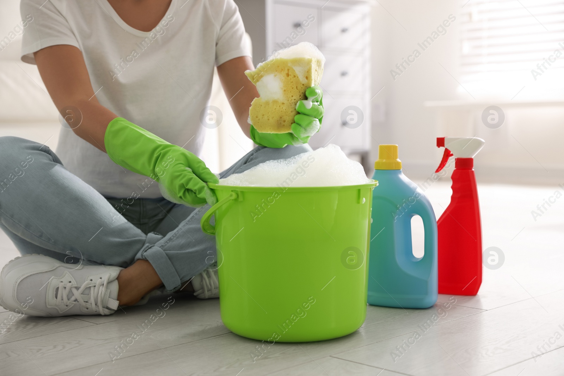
Of the pair the red spray bottle near x=461, y=221 and the green plastic bucket, the one farther out is the red spray bottle.
The distance between the lens and the blue detergent bottle near x=397, y=240 is 1.5 m.
Looking at pixel x=270, y=207 and pixel x=86, y=102, what sits nearer the lens is pixel x=270, y=207.
The actual distance between the yellow sponge near x=283, y=85 and the green plastic bucket near x=292, y=259 is close to 0.3 m.
The actual distance between the blue detergent bottle near x=397, y=240 and the green rubber glove near x=160, y=162 is close to 0.5 m.
The camera is separated from the yellow sponge by 1.4 m.
The red spray bottle near x=461, y=221 and pixel x=270, y=207 sit about 0.5 m from each other.
Relative to the camera, the green rubber glove near x=160, y=162 sits at a depth of 1.4 m.
